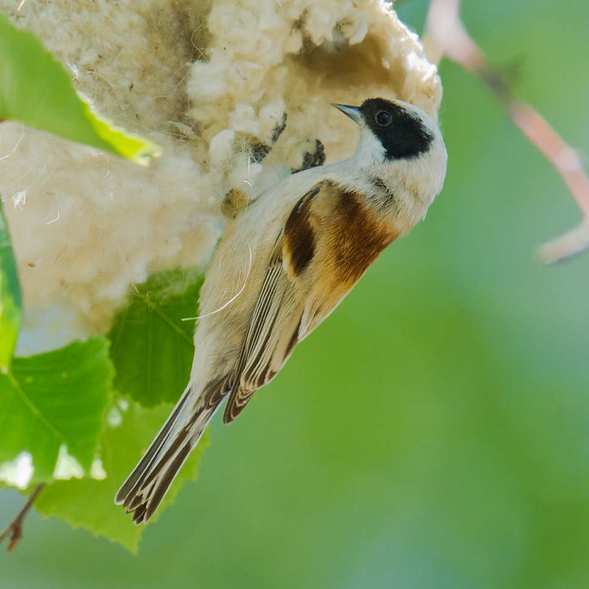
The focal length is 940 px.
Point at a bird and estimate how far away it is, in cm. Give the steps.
Position in the image: (292, 274)
Endpoints: (118, 503), (420, 110)
Apparent size = sqrt((420 - 118)**2 + (503 - 110)**2) = 496 px
Physical size ~ 10.2 cm
Distance from the camera = focal length * physical size / apparent size = 940 * 10.2 / 496 = 19.3 cm
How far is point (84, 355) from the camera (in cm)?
17.1
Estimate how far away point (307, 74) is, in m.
0.214
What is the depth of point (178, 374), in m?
0.201
